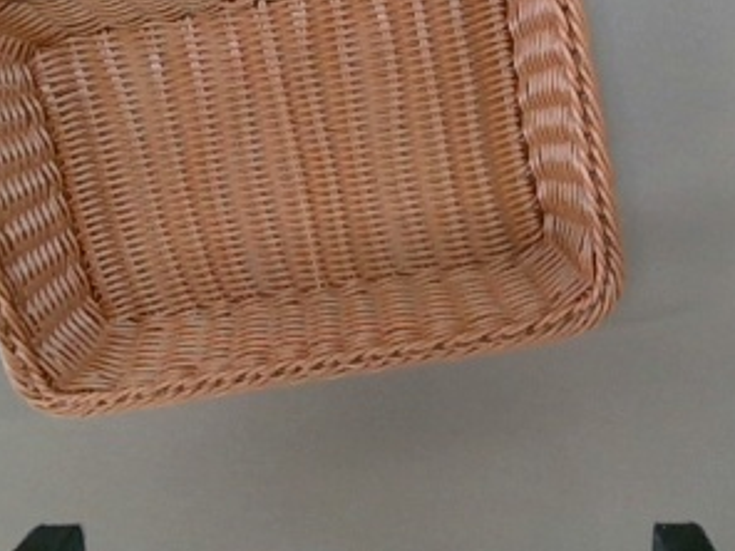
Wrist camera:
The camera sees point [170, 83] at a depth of 56.0 cm.
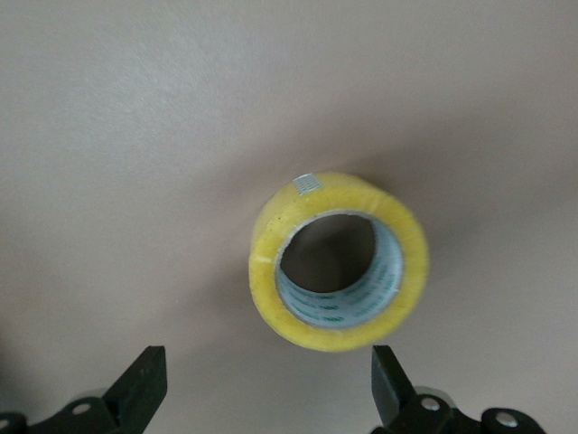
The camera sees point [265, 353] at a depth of 28.1 cm.
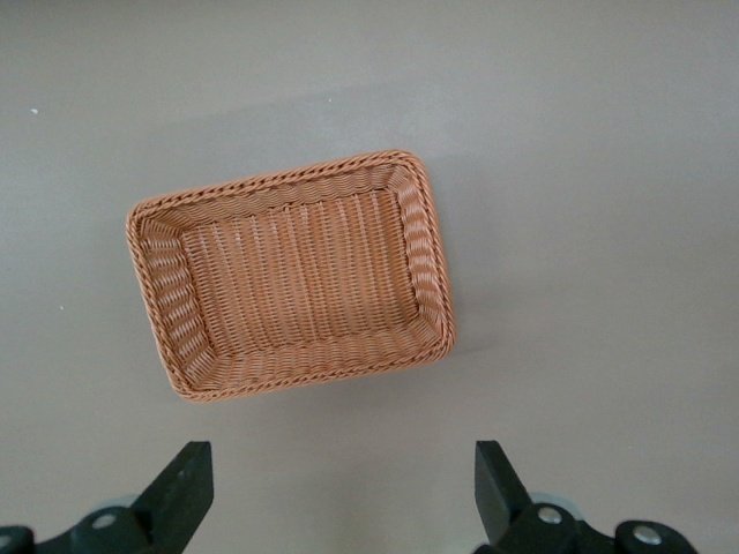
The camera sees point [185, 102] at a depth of 53.6 cm.
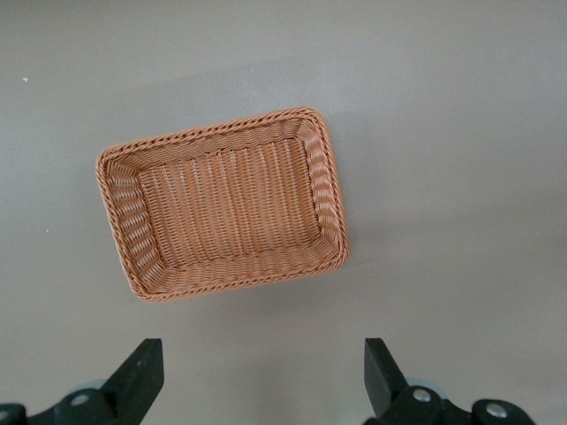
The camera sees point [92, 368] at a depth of 62.0 cm.
